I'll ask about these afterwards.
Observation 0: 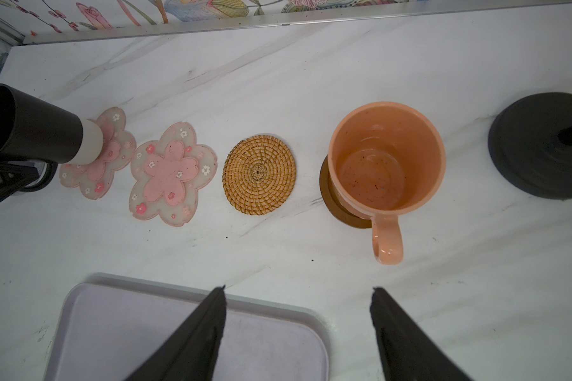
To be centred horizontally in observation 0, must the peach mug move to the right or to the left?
Left

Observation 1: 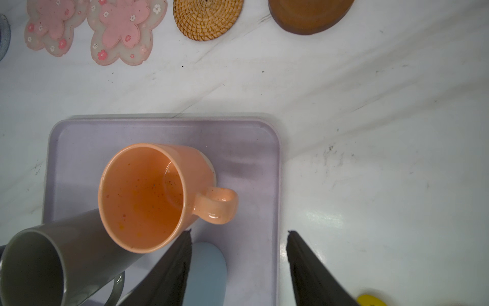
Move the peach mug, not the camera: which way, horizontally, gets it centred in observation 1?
Right

